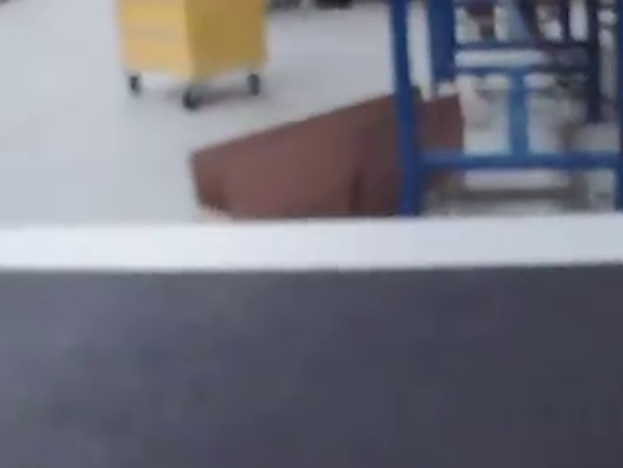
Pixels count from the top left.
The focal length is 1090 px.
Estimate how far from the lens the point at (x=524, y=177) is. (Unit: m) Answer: 3.32
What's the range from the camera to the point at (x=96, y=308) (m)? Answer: 1.01
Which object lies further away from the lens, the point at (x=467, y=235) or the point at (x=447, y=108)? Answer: point at (x=447, y=108)
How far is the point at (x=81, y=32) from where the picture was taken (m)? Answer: 6.63
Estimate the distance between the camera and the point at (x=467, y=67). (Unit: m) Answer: 4.10
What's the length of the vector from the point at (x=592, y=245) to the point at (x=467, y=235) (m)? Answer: 0.14
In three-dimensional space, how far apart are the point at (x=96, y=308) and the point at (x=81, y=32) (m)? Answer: 5.91
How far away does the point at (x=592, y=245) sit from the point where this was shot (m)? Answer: 1.08
